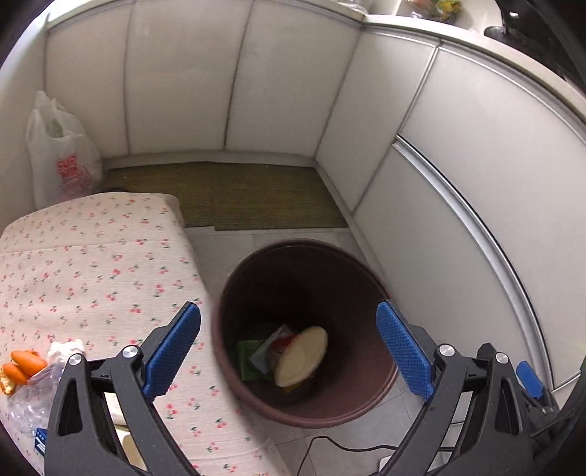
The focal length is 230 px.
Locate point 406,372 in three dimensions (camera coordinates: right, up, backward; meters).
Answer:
(0.048, -0.054, -0.072)

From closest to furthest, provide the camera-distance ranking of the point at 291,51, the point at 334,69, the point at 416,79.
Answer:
the point at 416,79
the point at 291,51
the point at 334,69

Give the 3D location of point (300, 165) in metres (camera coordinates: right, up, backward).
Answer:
(0.055, 0.355, -1.002)

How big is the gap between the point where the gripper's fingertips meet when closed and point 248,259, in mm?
165

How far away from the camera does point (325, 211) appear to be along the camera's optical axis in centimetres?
85.7

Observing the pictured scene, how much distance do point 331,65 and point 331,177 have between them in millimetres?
453

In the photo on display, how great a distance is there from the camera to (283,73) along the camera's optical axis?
0.628m

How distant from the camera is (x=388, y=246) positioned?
581mm

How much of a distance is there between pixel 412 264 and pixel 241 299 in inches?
16.57

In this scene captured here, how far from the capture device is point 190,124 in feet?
2.269

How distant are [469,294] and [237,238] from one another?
62.8cm

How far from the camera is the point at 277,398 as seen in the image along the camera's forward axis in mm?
389

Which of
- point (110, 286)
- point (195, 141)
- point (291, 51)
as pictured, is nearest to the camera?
point (110, 286)

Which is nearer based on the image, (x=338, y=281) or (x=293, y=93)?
(x=338, y=281)

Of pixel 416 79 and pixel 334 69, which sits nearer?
pixel 416 79

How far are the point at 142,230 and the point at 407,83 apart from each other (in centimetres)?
68.9

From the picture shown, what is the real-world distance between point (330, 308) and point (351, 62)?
2.737ft

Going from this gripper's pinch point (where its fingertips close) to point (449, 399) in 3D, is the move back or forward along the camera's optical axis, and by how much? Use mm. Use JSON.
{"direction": "back", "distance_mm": 89}

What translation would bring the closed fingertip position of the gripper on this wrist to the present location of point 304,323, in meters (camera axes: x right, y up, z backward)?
(0.033, -0.142, -0.337)

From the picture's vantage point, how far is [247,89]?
25.49 inches

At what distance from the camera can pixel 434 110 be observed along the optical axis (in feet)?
1.238

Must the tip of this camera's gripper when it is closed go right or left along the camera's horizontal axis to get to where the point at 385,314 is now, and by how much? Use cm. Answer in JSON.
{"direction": "right", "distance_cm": 4.7}

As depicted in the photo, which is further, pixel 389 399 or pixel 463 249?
pixel 389 399

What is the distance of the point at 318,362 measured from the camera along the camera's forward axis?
1.200ft

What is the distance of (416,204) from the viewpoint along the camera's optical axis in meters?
0.476

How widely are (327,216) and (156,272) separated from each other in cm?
67.4

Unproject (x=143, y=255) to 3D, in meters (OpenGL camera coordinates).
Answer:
(-0.209, -0.018, -0.275)
